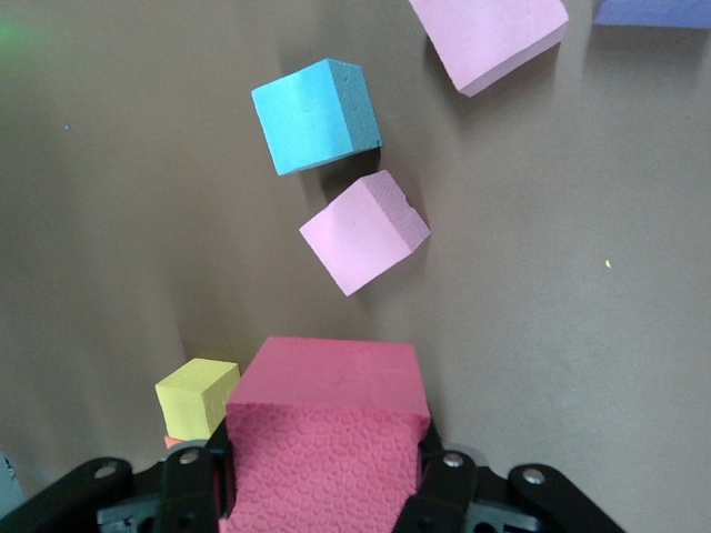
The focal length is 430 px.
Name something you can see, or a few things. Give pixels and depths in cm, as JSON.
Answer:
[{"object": "red block", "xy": [328, 439], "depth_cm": 12.6}]

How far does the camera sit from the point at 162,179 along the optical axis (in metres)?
0.415

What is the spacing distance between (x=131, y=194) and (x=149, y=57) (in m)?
0.134

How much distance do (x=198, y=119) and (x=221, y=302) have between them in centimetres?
17.6

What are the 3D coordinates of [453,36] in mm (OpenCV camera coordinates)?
(52, -129, 234)

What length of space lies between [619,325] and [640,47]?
0.592 feet

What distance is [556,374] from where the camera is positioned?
333 millimetres

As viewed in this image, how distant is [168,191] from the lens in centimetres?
41.7

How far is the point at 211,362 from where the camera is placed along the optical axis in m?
0.462

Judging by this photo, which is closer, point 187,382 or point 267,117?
point 267,117

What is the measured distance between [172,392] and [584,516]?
40.4cm

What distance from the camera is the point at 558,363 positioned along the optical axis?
0.329 meters

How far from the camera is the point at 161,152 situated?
1.329 ft

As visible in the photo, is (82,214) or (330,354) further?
(82,214)

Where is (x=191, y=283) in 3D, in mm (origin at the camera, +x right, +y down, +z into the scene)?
(-173, 13, 443)

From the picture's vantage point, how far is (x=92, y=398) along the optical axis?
22.56 inches

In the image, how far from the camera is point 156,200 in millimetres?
426

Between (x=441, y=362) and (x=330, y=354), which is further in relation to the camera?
(x=441, y=362)
